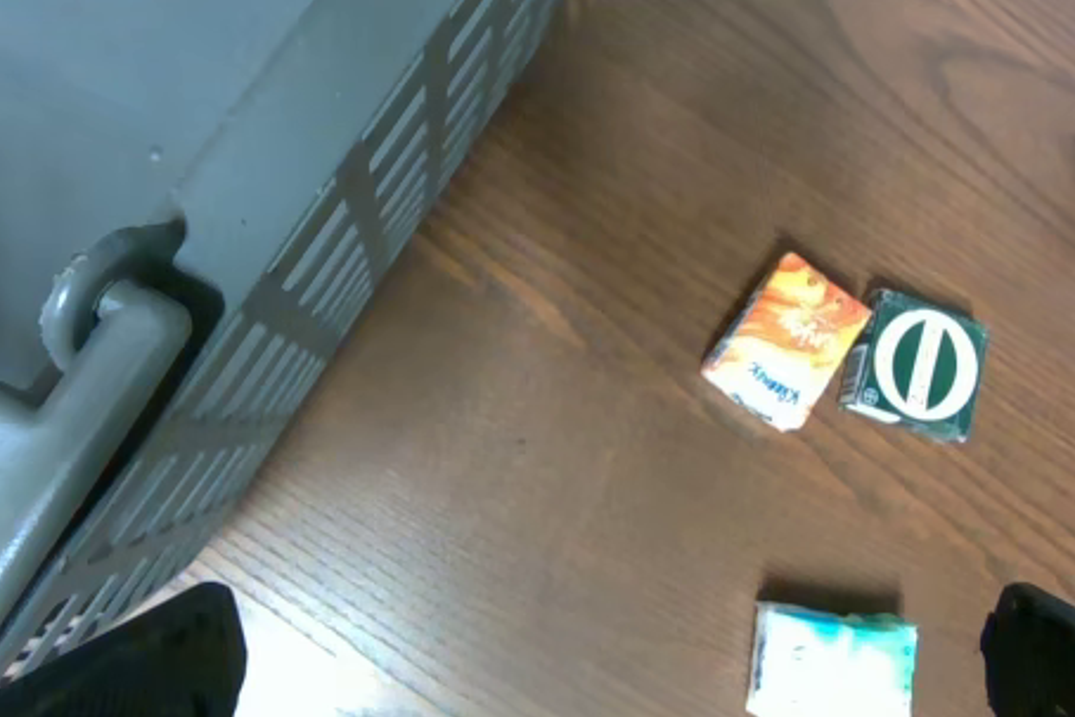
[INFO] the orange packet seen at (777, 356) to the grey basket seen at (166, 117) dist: 313 mm.
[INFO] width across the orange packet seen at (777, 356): 51 mm.
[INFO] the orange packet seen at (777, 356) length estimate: 74 mm.
